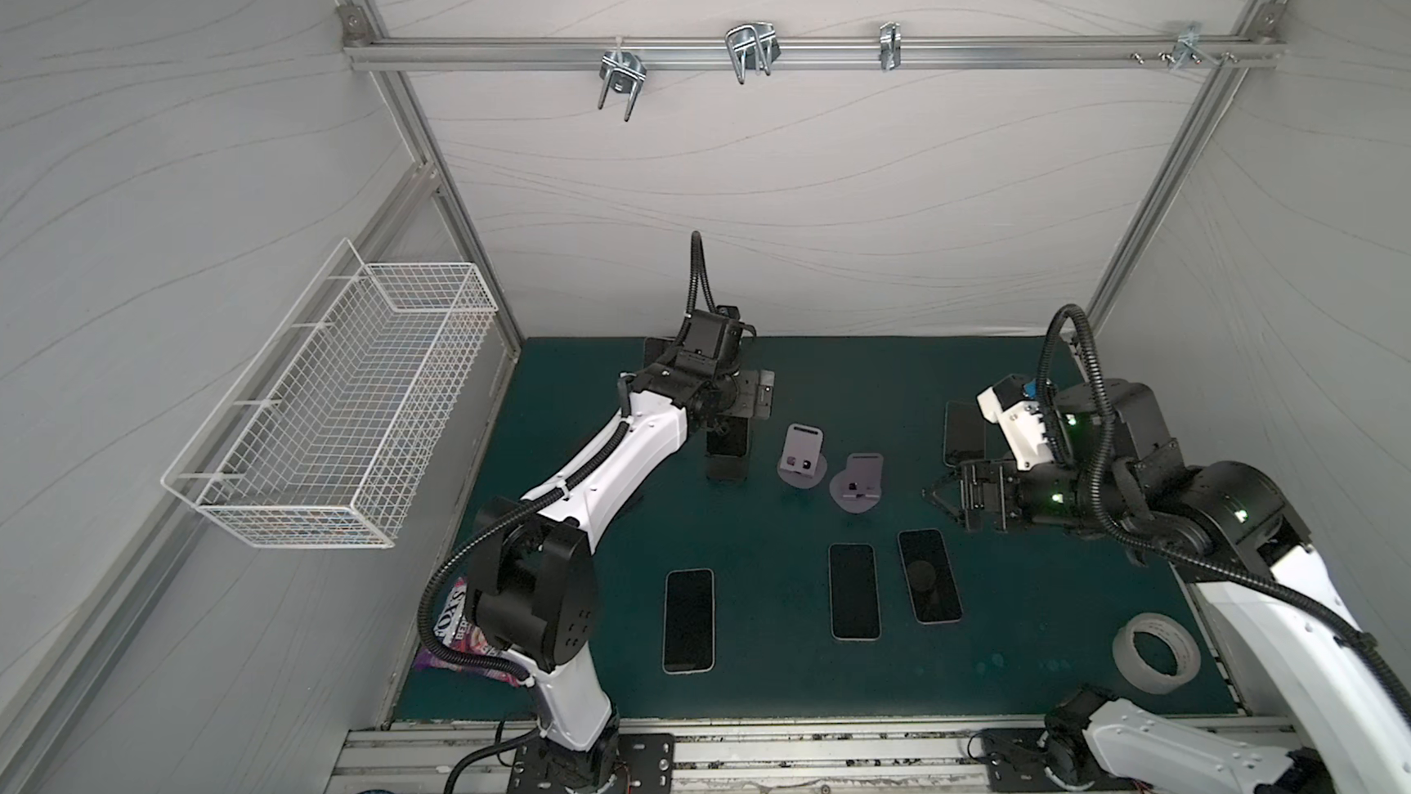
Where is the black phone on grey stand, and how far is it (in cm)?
(853, 569), 93.5 cm
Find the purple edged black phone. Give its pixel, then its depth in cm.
(930, 567), 95.0 cm
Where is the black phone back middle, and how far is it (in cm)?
(724, 441), 100.9 cm
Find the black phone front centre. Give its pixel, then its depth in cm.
(689, 648), 84.6 cm
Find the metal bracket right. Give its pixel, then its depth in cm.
(1189, 43), 78.5 cm
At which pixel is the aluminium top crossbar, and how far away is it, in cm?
(360, 50), 78.1 cm
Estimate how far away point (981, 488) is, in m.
0.558
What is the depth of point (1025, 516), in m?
0.556
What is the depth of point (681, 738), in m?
0.783
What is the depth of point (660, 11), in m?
0.795
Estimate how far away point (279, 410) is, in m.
0.638
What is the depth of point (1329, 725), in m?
0.398
